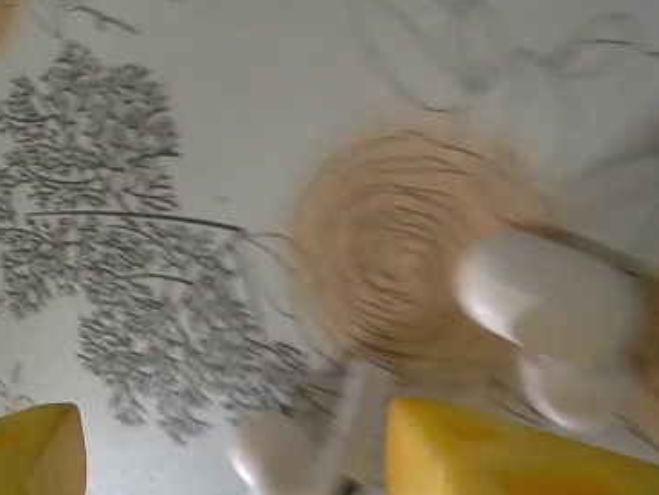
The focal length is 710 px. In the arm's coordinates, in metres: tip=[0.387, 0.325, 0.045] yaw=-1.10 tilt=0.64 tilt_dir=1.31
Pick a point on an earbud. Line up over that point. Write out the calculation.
Earbud: pixel (303, 481)
Where the gripper would land: (314, 375)
Offset right in the picture ~ 0.003 m
Offset up in the picture ~ -0.013 m
Picture right, in the arm's axes = (cos(yaw), sin(yaw)) = (cos(-1.10), sin(-1.10)) = (0.454, -0.891)
Picture up, in the arm's axes = (-sin(yaw), cos(yaw)) = (0.891, 0.454)
Move = offset right * picture right + offset up * picture up = 0.003 * (0.454, -0.891) + (-0.013) * (0.891, 0.454) = (-0.010, -0.009) m
Target = tip + move = (0.387, 0.325) + (-0.010, -0.009) = (0.377, 0.316) m
Length of the move = sqrt((-0.010)**2 + (-0.009)**2) = 0.013 m
Lined up before the move (within 0.02 m)? 0.013 < 0.02, so yes
